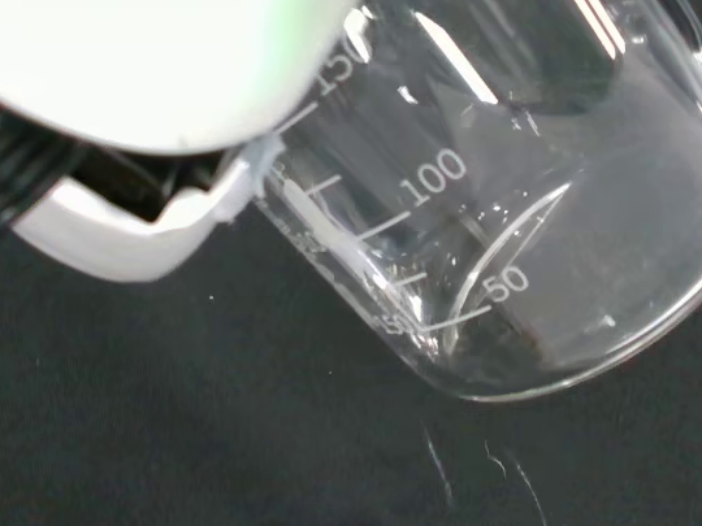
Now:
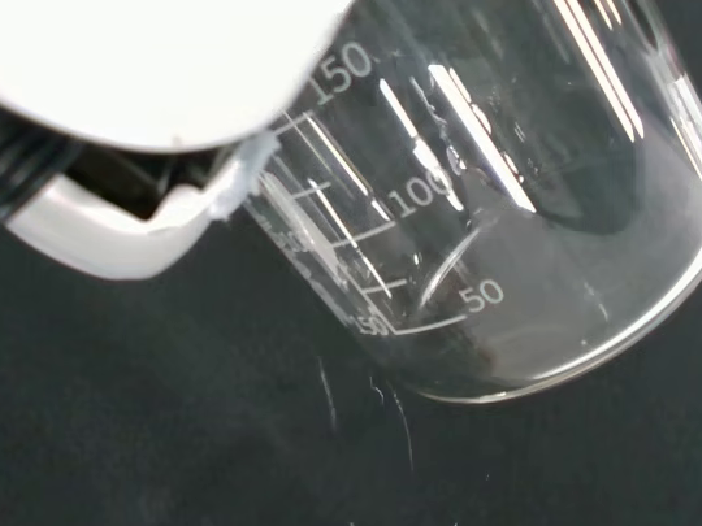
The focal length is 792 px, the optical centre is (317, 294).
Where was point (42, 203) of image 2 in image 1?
[48, 206]
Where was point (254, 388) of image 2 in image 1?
[352, 464]
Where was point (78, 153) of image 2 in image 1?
[83, 156]
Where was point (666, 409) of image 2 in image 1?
out of view
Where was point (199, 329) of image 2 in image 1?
[288, 401]
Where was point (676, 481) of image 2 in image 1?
out of view
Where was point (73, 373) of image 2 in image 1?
[160, 450]
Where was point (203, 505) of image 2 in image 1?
out of view
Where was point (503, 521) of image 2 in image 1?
out of view
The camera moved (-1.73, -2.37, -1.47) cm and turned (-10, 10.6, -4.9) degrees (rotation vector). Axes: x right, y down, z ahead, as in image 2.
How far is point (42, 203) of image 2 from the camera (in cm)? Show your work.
In image 1: (48, 206)
Lens distortion: small
With the camera's turn undone = (48, 206) rotated by (10, -10.6, 4.9) degrees = (-128, 14)
Parallax in y = 14 - 203 = -189 px
Pixels from centre = 14 - 294 = -280 px
Depth = (focal length * move down - pixels from centre * move ahead) / parallax = (792 * (-2.37) - (-280) * (-1.47)) / (-189) = (-1877.04 - 411.6) / (-189) = -2288.64 / (-189) = 12.1 cm
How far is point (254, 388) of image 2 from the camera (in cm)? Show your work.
In image 1: (352, 464)
Lens distortion: small
With the camera's turn undone = (352, 464) rotated by (10, -10.6, 4.9) degrees = (197, 320)
Parallax in y = 320 - 388 = -68 px
Pixels from centre = 320 - 294 = 26 px
Depth = (focal length * move down - pixels from centre * move ahead) / parallax = (792 * (-2.37) - 26 * (-1.47)) / (-68) = (-1877.04 - (-38.22)) / (-68) = -1838.82 / (-68) = 27.0 cm
